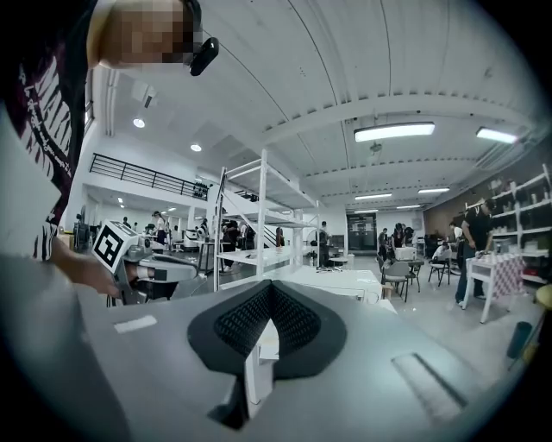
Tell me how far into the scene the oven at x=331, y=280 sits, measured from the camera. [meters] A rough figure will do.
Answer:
Somewhere near 0.5m.
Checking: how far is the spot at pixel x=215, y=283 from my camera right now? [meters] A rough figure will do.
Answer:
The camera is 1.2m from the spot at pixel x=215, y=283.
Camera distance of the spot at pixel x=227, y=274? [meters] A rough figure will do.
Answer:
The spot at pixel x=227, y=274 sits about 2.9m away.
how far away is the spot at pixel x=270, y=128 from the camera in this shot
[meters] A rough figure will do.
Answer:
The spot at pixel x=270, y=128 sits about 1.9m away.
